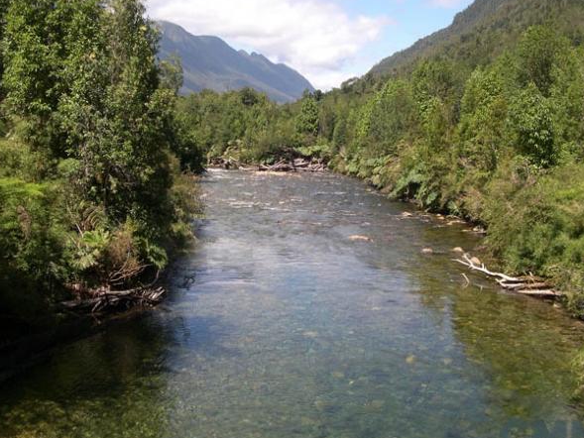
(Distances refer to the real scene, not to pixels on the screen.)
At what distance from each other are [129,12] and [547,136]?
29049 mm

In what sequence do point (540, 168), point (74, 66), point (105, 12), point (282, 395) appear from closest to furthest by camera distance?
point (282, 395) → point (74, 66) → point (105, 12) → point (540, 168)

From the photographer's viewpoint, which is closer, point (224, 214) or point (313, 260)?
point (313, 260)

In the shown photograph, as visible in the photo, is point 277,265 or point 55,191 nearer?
point 55,191

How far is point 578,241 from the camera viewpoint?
2559cm

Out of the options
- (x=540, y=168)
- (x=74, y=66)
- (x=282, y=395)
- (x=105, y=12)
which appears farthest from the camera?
(x=540, y=168)

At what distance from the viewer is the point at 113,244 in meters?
23.1

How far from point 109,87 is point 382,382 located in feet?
54.8

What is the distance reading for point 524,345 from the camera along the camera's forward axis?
21.4 metres

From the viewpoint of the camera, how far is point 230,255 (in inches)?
1415

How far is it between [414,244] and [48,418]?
28804mm

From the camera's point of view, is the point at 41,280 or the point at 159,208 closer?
the point at 41,280

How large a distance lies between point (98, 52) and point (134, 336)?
43.4 feet

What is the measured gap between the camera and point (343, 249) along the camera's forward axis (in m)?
38.4

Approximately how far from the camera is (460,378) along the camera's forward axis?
18.8 m

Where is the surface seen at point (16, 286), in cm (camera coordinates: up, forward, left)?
(-218, 1805, 885)

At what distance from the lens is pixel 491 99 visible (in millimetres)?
57609

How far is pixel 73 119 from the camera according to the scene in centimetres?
2383

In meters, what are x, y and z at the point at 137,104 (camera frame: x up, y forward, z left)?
(5.14, 25.24, 6.95)

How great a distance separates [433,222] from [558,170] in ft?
54.5

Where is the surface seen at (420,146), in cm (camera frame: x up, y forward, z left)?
(823, 6394, -1456)

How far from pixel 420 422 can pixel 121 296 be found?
43.7 ft

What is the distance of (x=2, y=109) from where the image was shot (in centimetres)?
2909
